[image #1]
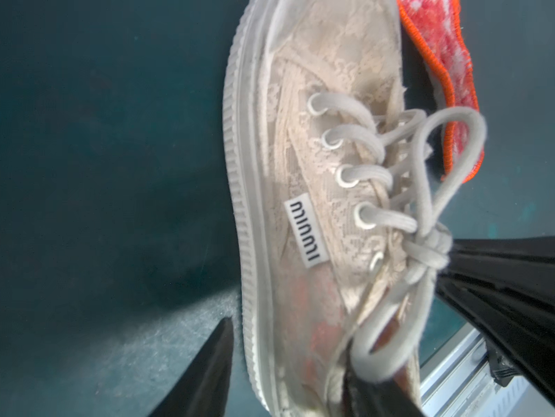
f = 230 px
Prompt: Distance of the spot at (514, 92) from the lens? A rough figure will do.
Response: 25 centimetres

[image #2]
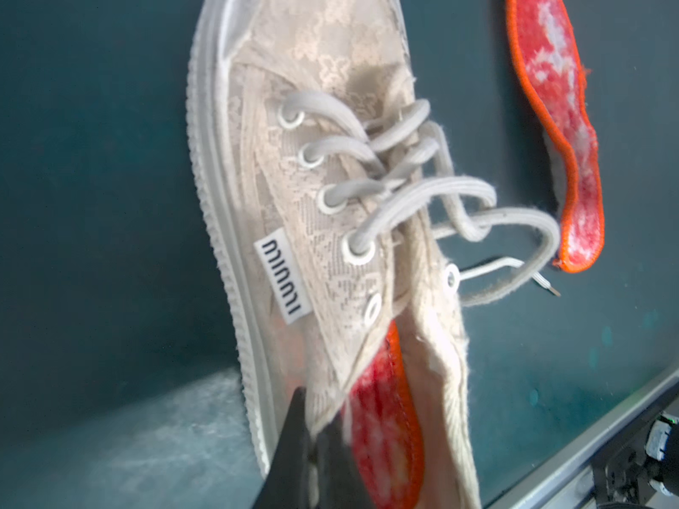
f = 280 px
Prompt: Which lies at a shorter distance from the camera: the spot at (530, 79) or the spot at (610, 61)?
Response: the spot at (530, 79)

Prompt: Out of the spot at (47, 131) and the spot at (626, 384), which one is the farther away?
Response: the spot at (626, 384)

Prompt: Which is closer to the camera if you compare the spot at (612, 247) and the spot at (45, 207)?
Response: the spot at (45, 207)

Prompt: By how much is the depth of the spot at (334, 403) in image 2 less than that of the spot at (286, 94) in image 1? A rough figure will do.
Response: 3 centimetres

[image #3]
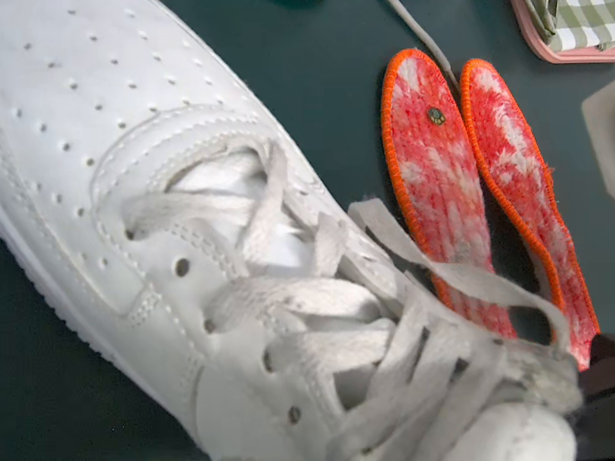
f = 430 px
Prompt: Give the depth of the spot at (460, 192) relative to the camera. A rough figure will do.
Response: 25 centimetres

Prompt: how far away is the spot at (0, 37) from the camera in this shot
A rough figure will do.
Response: 13 centimetres

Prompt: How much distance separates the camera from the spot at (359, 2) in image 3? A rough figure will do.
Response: 27 centimetres

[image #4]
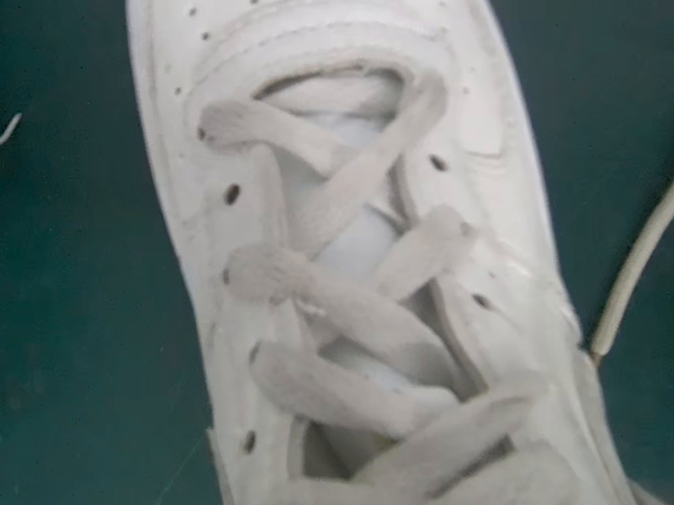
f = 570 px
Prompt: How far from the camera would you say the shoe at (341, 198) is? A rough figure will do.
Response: 11 centimetres

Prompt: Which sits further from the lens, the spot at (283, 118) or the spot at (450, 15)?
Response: the spot at (450, 15)

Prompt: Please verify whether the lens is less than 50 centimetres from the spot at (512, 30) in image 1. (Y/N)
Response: Y

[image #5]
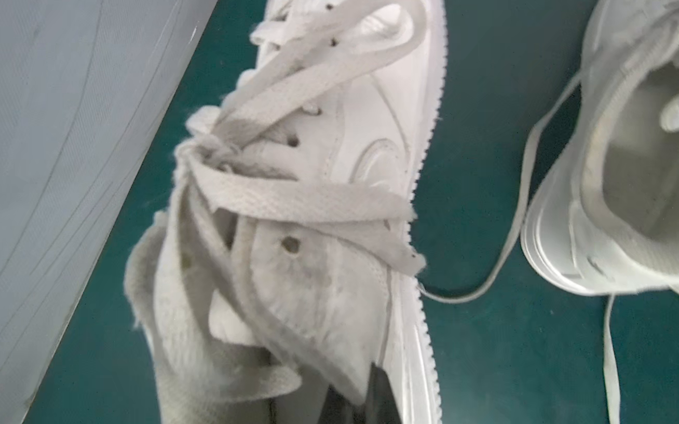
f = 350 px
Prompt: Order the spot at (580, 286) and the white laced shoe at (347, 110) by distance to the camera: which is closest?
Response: the white laced shoe at (347, 110)

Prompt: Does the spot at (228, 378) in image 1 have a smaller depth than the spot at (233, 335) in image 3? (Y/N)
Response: Y

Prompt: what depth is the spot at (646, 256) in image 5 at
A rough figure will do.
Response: 15 centimetres

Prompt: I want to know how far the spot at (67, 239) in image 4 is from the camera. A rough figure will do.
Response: 19 centimetres

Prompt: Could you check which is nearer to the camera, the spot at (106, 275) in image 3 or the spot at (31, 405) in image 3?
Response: the spot at (106, 275) in image 3

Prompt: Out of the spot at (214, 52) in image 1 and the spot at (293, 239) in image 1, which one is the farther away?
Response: the spot at (214, 52) in image 1

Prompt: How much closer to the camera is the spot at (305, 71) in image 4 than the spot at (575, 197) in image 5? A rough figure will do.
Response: 6 centimetres

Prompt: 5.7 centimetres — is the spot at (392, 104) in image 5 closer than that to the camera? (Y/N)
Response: N

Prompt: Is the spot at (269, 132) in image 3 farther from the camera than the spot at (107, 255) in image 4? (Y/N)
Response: N

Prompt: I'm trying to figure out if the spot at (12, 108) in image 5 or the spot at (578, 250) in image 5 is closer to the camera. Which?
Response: the spot at (578, 250) in image 5

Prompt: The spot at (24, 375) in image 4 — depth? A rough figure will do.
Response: 19 centimetres

